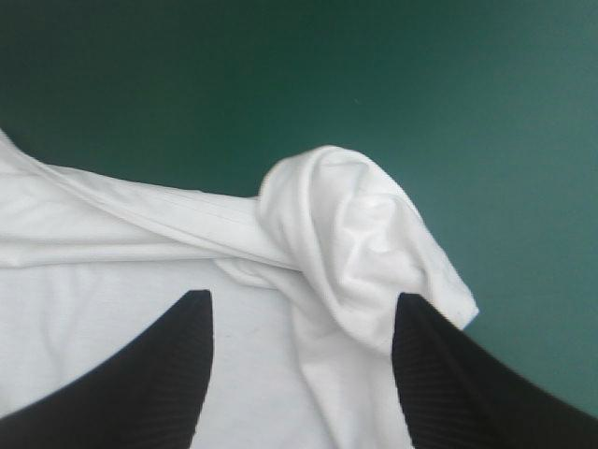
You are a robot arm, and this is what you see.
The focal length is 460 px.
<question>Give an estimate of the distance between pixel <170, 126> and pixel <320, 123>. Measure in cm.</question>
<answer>10.0 centimeters.</answer>
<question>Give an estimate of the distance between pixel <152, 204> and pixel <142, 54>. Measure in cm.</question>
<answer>11.0 centimeters.</answer>
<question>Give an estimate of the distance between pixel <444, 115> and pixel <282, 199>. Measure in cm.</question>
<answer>10.4 centimeters.</answer>
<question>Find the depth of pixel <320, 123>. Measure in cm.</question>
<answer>28.1 centimeters.</answer>
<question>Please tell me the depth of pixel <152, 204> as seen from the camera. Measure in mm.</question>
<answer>284 millimeters.</answer>
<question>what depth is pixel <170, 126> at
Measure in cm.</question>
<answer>30.4 centimeters.</answer>
